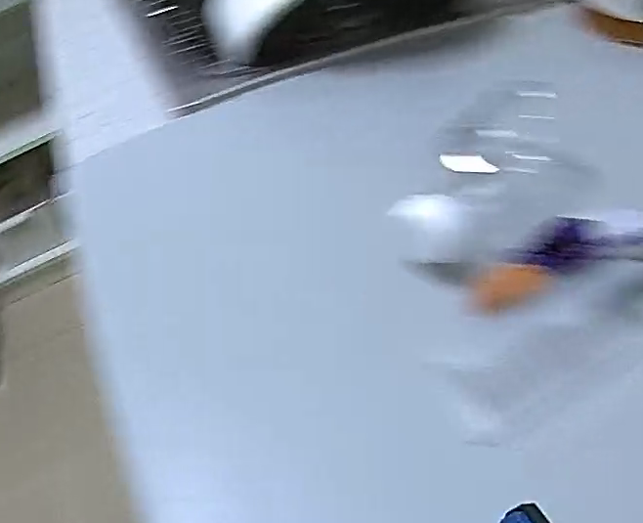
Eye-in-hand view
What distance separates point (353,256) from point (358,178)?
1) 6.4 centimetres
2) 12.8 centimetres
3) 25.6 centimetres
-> 1
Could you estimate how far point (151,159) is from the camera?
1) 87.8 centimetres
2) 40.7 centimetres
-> 2
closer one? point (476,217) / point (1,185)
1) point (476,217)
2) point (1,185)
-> 1
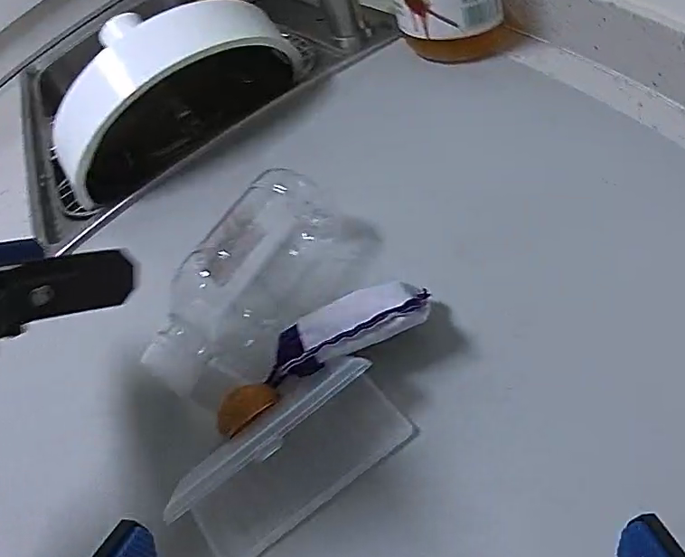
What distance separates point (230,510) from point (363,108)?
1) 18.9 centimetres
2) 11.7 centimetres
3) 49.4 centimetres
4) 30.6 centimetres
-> 4
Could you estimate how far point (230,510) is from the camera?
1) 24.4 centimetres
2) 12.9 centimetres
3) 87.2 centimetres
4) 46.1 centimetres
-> 1
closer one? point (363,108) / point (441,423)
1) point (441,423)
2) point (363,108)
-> 1
